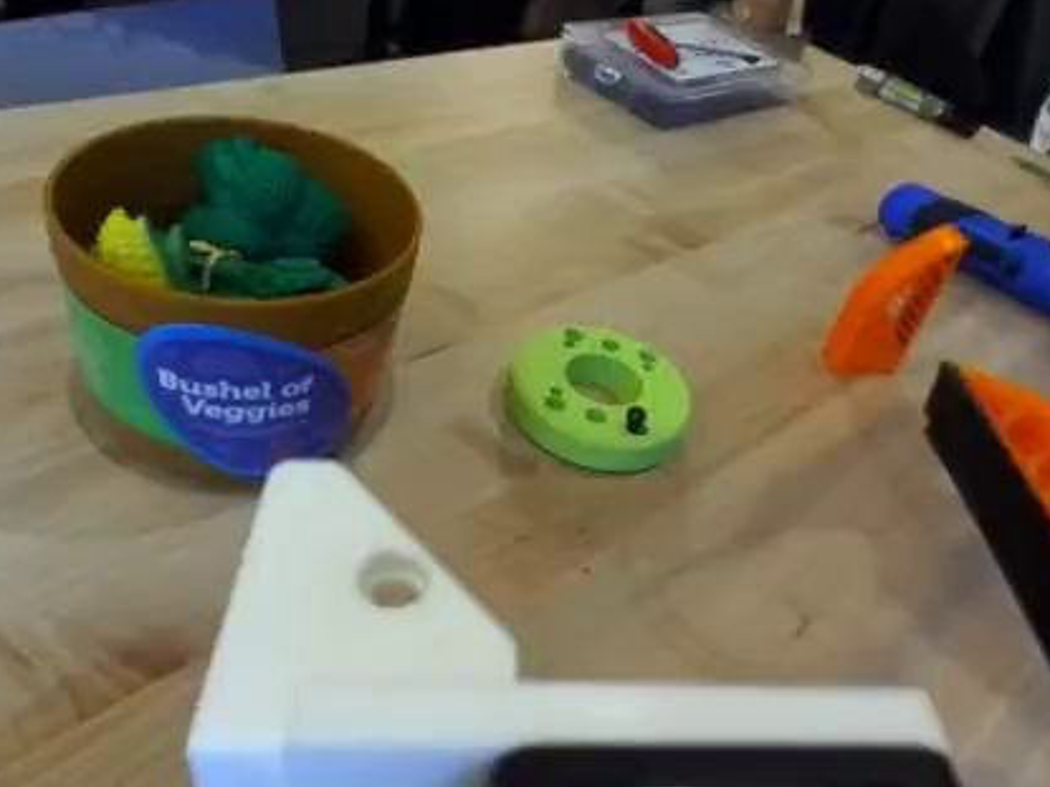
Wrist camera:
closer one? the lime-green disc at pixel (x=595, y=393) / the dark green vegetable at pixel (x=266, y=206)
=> the dark green vegetable
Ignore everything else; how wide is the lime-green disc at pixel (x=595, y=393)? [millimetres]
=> 88 mm
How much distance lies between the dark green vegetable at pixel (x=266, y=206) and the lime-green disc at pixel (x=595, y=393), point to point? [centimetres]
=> 17.9 cm
